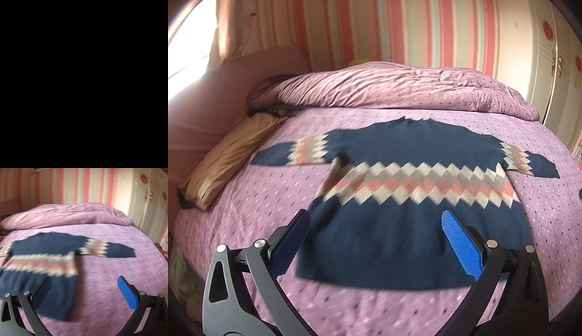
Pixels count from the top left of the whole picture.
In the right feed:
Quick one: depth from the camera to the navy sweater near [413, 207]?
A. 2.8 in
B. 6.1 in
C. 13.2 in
C. 13.2 in
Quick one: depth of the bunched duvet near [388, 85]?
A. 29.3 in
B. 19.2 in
A. 29.3 in
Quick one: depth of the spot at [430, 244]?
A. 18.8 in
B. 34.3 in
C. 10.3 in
C. 10.3 in
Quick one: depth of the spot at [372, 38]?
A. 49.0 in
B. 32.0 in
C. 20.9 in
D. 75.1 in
A. 49.0 in
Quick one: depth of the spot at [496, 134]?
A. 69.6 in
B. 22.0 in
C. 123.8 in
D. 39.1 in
B. 22.0 in
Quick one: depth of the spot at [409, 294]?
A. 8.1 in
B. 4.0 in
A. 8.1 in
